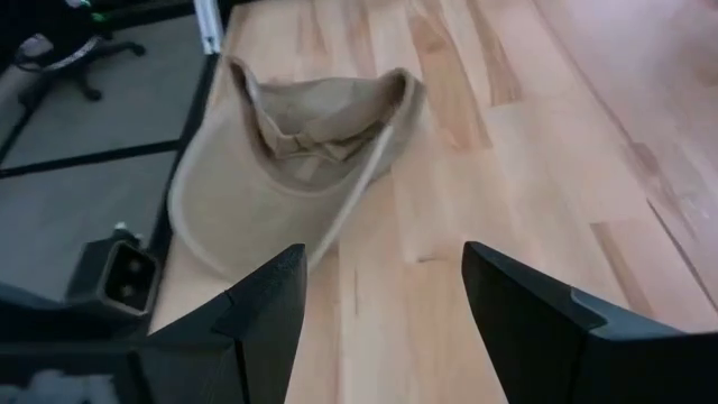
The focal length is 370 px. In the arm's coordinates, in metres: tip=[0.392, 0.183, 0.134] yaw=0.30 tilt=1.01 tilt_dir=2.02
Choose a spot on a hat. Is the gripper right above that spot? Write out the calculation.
Hat: pixel (291, 168)
Where the gripper would land: (427, 365)
Error right in the image ≈ -0.100 m
Error up in the image ≈ 0.161 m
Image right, in the arm's axes = (cos(yaw), sin(yaw)) = (cos(0.30), sin(0.30)) = (0.955, 0.296)
Image up, in the arm's axes = (-sin(yaw), cos(yaw)) = (-0.296, 0.955)
Move = error right × image right + error up × image up = -0.100 × (0.955, 0.296) + 0.161 × (-0.296, 0.955) = (-0.143, 0.124) m
Target = tip + move = (0.392, 0.183) + (-0.143, 0.124) = (0.249, 0.307) m
Distance to move = √((-0.143)² + 0.124²) = 0.189 m
Lined up (within 0.02 m)? 0.189 ≥ 0.02, so no
